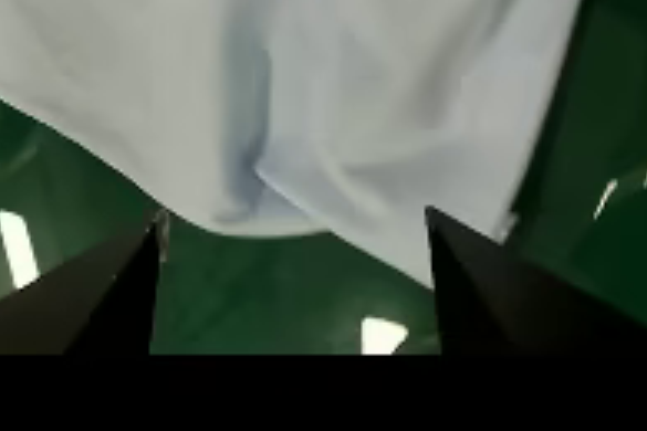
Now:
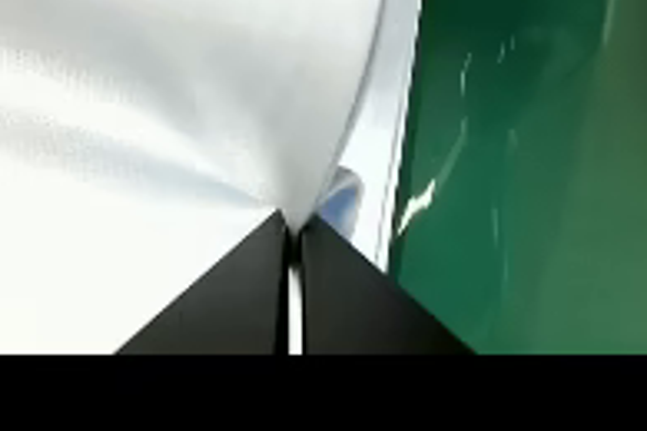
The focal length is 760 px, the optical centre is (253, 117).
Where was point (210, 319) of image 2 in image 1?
on the gripper
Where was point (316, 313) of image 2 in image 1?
on the gripper
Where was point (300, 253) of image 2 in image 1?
on the gripper
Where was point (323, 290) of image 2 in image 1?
on the gripper
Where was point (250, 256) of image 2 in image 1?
on the gripper
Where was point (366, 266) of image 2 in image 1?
on the gripper
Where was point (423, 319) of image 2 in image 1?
on the gripper
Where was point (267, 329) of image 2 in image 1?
on the gripper
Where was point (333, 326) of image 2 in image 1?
on the gripper
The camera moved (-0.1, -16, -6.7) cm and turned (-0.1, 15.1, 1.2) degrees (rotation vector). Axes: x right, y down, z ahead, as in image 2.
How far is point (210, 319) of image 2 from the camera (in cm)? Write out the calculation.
Match in image 1: it moves with the camera, so can't triangulate
Estimated depth ≈ 11.2 cm
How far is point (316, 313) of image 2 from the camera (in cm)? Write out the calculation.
Match in image 1: it moves with the camera, so can't triangulate
Estimated depth ≈ 11.9 cm
